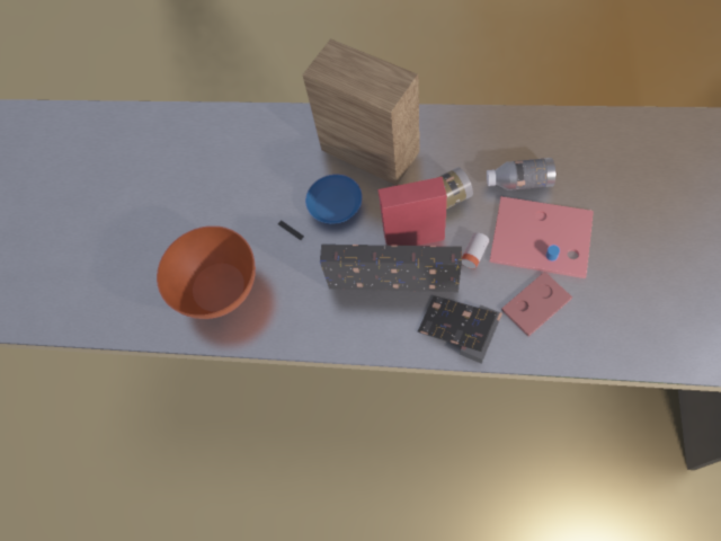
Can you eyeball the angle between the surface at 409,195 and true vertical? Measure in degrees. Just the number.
90
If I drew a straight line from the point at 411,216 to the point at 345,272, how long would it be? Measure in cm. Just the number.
15.3
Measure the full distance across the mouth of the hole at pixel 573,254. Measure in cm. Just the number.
2.2
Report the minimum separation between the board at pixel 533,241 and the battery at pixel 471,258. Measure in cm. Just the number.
0.9
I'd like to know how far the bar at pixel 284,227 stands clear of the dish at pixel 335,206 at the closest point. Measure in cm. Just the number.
4.0
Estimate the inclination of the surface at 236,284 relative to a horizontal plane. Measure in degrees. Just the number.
0
